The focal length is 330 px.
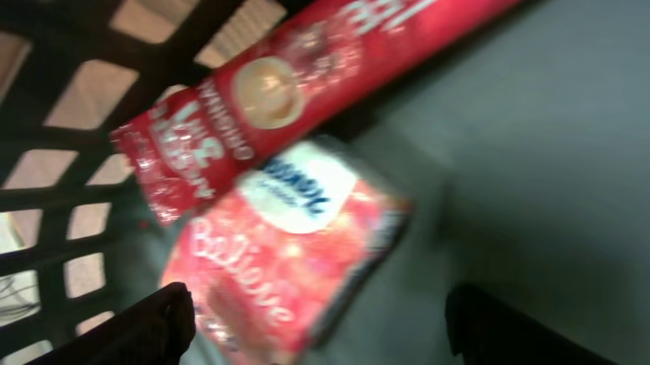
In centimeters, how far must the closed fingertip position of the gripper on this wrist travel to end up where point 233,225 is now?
3.4

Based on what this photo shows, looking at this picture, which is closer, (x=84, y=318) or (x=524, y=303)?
(x=524, y=303)

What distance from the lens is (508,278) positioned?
0.092 m

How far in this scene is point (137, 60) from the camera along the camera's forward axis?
0.081 meters

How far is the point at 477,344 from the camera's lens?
0.278ft

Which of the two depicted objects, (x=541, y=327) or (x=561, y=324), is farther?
(x=561, y=324)

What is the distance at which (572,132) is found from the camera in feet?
0.270

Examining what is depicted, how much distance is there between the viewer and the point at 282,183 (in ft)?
0.302

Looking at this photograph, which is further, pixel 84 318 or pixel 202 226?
pixel 84 318

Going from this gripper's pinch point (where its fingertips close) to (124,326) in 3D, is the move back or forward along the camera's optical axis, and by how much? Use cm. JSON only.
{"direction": "back", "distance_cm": 2.9}

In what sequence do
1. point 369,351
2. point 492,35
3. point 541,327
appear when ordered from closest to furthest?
point 541,327, point 492,35, point 369,351

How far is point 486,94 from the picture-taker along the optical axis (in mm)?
89

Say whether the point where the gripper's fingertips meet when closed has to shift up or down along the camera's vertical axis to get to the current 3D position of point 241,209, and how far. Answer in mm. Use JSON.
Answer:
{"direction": "up", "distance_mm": 26}

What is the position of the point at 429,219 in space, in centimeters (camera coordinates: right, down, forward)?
(3.1, 1.1, 10.0)

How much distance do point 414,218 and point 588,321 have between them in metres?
0.051

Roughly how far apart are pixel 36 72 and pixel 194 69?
34mm

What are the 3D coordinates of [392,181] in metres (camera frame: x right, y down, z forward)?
(0.021, 0.000, 0.102)

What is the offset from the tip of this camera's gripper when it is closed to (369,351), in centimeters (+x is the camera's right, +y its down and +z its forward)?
(1.6, 2.4, 1.7)

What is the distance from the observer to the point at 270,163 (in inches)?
3.67

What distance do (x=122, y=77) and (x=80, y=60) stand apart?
0.41 inches

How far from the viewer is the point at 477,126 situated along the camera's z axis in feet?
0.299

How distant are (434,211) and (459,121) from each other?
27 mm

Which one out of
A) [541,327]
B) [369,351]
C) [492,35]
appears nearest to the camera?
[541,327]

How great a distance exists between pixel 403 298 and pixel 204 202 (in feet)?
0.226

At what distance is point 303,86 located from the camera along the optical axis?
0.267 feet

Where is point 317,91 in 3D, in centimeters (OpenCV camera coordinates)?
(-0.2, -2.3, 8.1)

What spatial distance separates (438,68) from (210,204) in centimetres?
7.8
